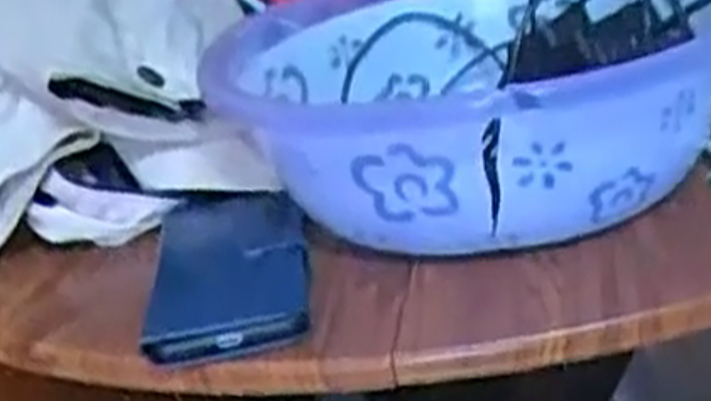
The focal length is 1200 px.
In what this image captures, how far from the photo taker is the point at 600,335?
528 millimetres

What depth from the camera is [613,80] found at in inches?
20.51

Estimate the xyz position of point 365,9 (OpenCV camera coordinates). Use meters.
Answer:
(0.007, -0.123, 0.787)

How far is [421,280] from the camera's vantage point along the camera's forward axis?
23.30 inches

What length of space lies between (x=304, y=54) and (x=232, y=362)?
0.229m

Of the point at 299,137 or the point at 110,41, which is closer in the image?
the point at 299,137

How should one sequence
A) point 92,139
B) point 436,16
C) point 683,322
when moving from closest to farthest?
point 683,322 → point 92,139 → point 436,16

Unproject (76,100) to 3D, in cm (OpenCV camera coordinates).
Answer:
(-14.7, -5.3, 66.2)

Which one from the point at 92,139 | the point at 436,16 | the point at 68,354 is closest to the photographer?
the point at 68,354

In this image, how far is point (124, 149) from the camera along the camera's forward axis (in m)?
0.687

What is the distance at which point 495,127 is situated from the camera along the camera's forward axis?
52.4 cm

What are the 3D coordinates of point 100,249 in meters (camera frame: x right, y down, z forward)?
(-0.142, 0.028, 0.691)

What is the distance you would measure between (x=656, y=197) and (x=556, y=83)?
12.0cm

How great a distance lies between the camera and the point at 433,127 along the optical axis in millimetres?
521

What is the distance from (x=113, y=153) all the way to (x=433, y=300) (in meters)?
0.214

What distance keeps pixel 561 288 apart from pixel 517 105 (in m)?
0.106

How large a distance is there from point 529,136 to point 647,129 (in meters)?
0.066

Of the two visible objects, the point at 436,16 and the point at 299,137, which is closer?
the point at 299,137

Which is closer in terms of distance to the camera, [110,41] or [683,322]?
[683,322]

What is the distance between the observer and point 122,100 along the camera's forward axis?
67.3 centimetres

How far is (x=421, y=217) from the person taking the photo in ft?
1.882

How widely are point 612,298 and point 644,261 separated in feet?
0.124

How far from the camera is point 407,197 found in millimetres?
565
